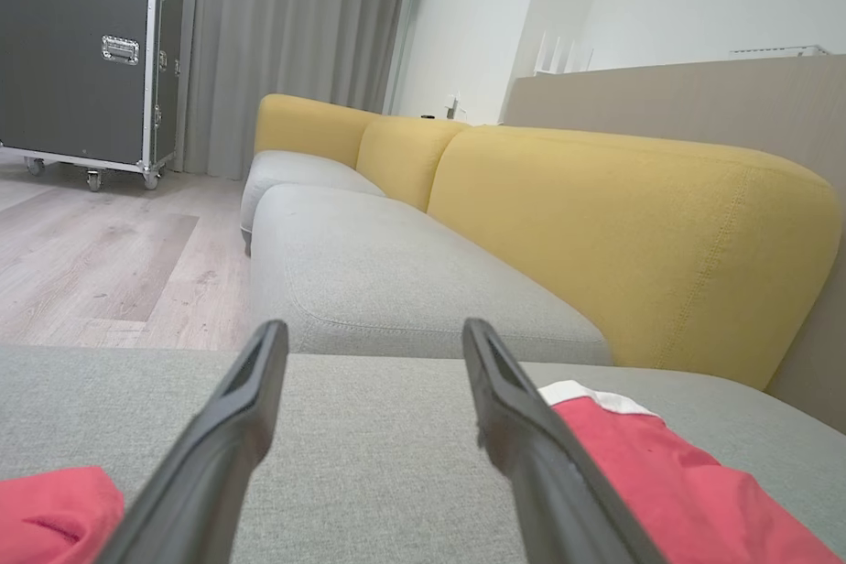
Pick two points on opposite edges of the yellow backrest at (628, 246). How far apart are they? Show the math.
Real size: about 41.5 cm
Edges: (611, 351), (647, 138)
Size in pixels = sqrt((647 - 611)^2 + (351 - 138)^2) = 216 px
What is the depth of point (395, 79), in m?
3.294
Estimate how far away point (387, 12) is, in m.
3.280
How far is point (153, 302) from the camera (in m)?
1.259
